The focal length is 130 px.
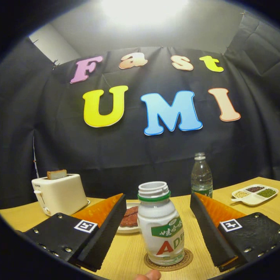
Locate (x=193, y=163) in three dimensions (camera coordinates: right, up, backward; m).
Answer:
(0.295, -0.148, -0.654)

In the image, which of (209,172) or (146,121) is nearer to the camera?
(209,172)

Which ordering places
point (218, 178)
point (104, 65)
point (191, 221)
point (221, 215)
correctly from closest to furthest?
point (221, 215), point (191, 221), point (218, 178), point (104, 65)

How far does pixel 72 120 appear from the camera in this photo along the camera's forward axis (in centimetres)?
75.2

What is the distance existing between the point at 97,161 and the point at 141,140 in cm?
29.6

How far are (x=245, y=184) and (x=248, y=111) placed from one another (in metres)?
0.588

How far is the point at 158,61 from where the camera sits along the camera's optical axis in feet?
2.698

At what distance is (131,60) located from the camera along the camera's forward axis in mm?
852

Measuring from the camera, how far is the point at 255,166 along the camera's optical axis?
0.571m

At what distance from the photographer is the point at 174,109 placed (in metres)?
0.730

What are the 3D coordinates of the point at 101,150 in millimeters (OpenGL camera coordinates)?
(-225, -68, -713)

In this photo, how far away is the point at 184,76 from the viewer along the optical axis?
0.771 m

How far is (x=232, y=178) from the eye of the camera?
60.2cm

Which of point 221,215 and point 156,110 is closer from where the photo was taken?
point 221,215

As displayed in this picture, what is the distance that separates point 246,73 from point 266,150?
2.352ft

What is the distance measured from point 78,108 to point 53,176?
570 mm

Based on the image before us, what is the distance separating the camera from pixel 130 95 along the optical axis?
0.779 meters
